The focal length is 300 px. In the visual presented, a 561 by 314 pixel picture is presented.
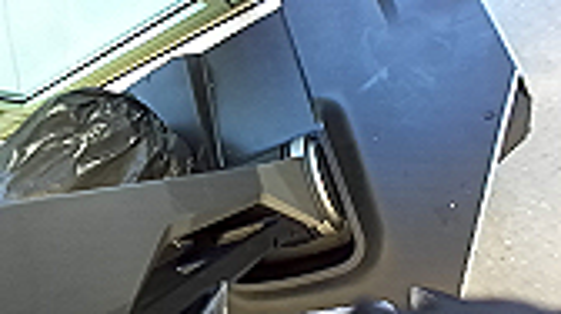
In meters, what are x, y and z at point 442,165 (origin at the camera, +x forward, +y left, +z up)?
(0.358, -0.193, -0.010)

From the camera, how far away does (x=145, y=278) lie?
138 mm

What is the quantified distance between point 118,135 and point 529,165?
0.706 metres

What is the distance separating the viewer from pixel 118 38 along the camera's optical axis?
2.951 ft

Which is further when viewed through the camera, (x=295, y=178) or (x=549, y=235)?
(x=549, y=235)

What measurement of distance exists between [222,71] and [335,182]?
0.343m

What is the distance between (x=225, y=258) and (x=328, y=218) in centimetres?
16.0

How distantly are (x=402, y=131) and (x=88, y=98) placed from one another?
37.5 cm

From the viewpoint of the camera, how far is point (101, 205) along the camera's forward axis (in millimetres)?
125

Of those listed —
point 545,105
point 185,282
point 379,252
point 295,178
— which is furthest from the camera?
point 545,105

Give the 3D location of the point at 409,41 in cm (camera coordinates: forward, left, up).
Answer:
(39.7, -17.0, 15.2)

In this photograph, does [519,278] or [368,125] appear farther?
[519,278]

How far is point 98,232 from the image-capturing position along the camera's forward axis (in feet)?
0.398

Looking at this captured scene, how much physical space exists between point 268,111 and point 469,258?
34.6cm

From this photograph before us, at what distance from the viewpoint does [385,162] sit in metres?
0.380

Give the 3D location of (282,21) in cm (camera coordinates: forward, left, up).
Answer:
(52.5, -0.4, 23.6)

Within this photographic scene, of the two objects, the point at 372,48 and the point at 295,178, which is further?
the point at 372,48

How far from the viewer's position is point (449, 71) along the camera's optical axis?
37.2 cm

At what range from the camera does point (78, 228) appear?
11.5 cm

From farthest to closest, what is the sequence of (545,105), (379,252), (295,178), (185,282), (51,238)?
(545,105) > (379,252) > (295,178) > (185,282) > (51,238)

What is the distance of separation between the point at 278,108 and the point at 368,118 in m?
0.159

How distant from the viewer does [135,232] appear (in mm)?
137

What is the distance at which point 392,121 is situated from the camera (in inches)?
15.22
